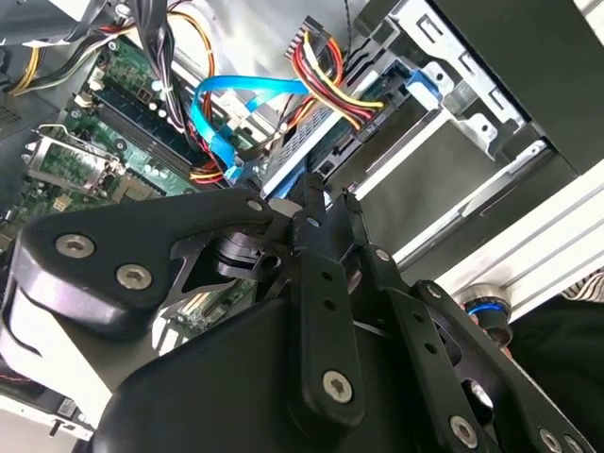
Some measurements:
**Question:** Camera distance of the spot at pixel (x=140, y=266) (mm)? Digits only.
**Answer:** 71

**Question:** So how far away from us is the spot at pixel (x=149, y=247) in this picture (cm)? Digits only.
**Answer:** 7.6

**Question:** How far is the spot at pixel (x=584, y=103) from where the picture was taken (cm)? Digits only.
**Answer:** 16.2

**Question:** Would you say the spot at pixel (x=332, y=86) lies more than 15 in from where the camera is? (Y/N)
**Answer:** N.

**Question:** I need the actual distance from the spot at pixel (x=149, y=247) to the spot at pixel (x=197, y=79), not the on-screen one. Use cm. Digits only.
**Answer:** 28.0

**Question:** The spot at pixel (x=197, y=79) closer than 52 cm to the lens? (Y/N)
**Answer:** Y.

